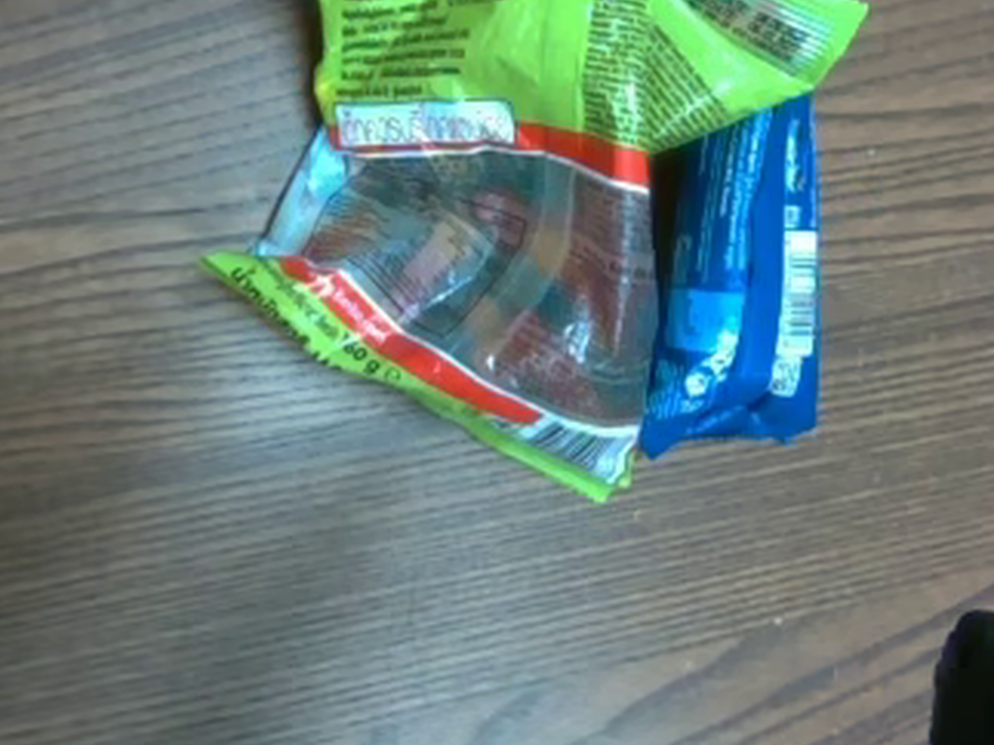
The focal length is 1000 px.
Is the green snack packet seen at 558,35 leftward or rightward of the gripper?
right
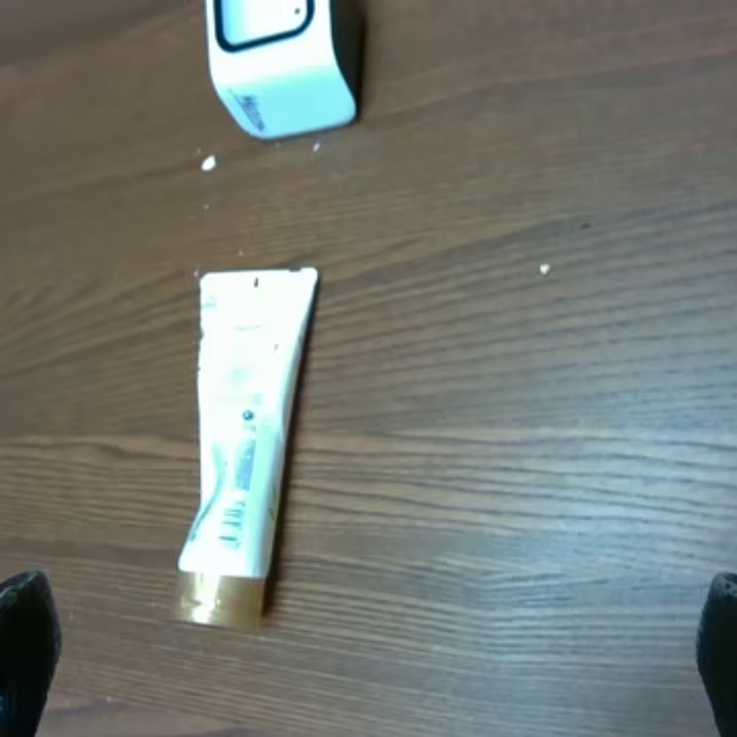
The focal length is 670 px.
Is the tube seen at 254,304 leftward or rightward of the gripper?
left
